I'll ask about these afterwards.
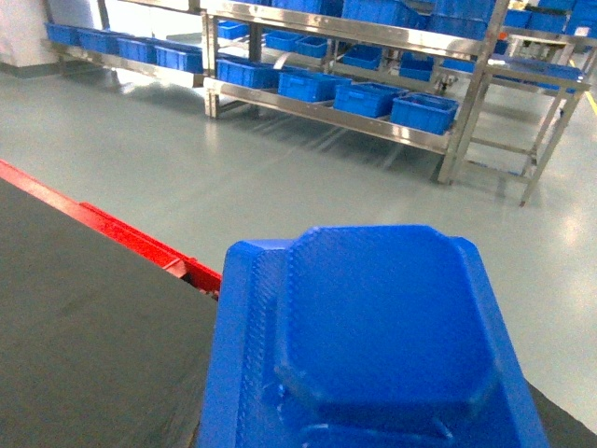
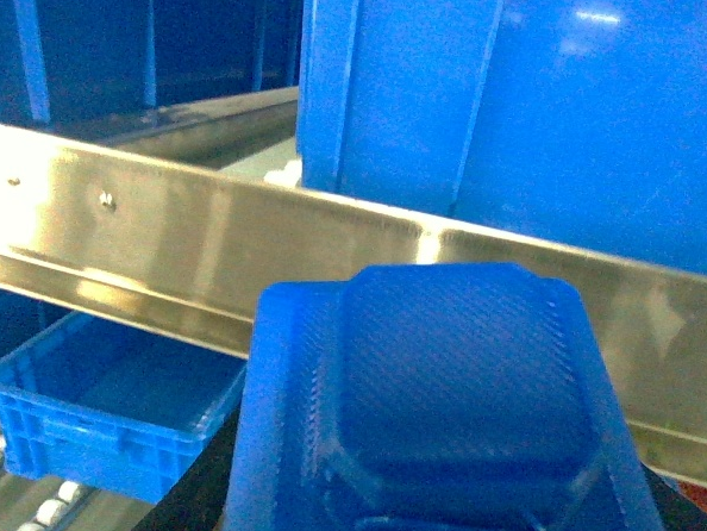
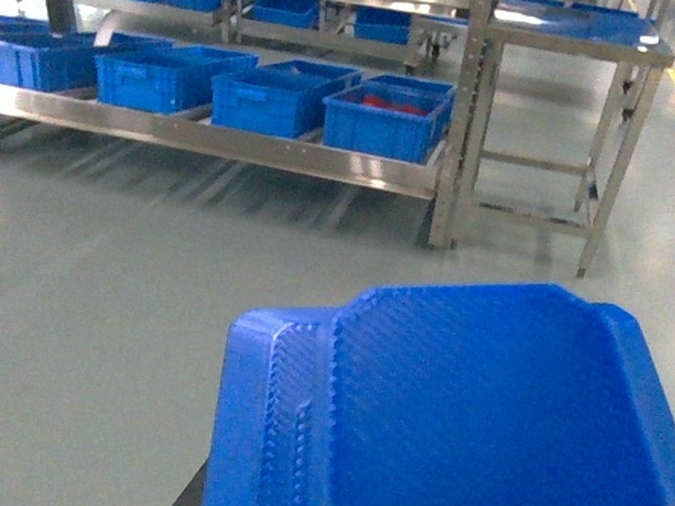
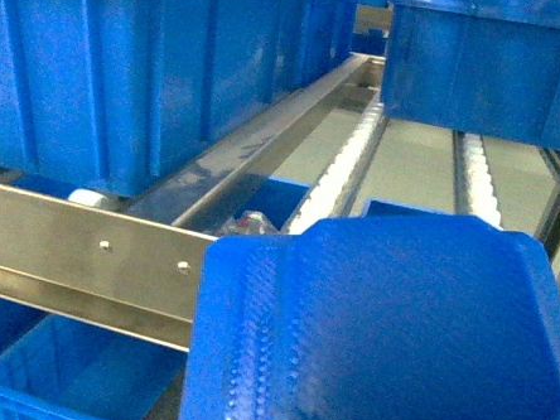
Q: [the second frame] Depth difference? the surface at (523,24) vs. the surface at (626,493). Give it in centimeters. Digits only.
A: 15.4
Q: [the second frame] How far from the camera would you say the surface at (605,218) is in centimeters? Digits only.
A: 23.7
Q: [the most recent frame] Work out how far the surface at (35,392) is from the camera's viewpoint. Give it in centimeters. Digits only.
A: 79.4
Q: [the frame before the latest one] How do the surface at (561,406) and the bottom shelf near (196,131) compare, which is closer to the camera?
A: surface at (561,406)
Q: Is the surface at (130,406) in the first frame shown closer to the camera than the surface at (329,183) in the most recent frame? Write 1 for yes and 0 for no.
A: 1
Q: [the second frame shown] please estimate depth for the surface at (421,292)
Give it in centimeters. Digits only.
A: 6.8
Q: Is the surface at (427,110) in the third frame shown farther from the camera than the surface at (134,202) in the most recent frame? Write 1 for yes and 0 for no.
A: 1
